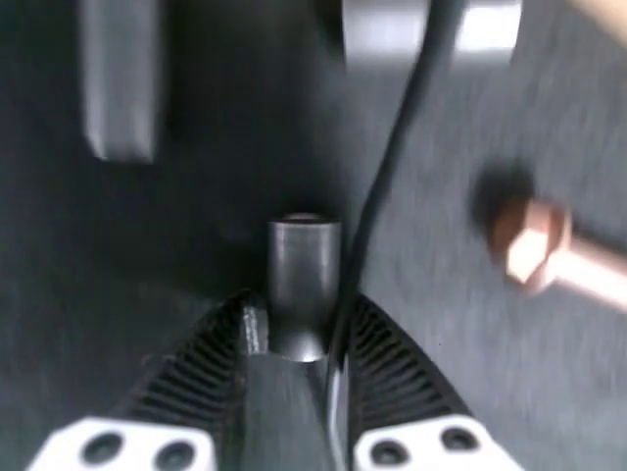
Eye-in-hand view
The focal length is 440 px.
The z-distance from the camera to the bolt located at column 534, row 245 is 116 millimetres.
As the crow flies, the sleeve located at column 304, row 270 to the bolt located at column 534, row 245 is 61 millimetres.
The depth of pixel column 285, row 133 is 125 millimetres.
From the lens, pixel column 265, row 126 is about 125 millimetres away.
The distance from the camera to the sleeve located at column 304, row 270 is 109 millimetres.
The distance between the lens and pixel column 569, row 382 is 143 millimetres.
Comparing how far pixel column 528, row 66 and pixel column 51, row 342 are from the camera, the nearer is pixel column 528, row 66.
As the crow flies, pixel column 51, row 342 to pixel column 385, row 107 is 132 millimetres.
